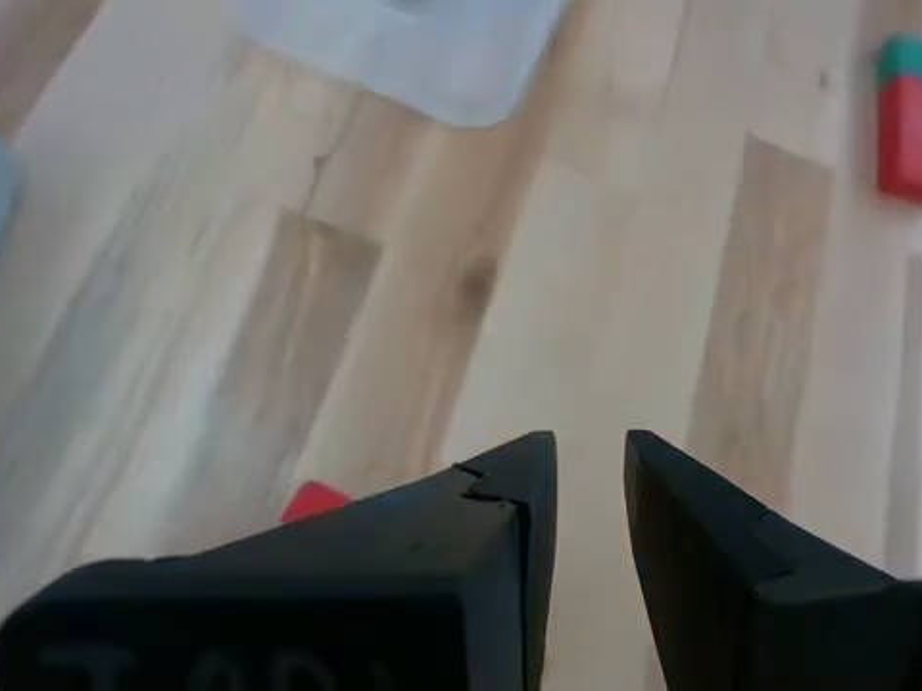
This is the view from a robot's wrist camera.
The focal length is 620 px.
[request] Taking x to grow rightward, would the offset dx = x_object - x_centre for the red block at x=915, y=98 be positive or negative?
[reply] Positive
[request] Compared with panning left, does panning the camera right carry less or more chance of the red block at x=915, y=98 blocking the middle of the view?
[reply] More
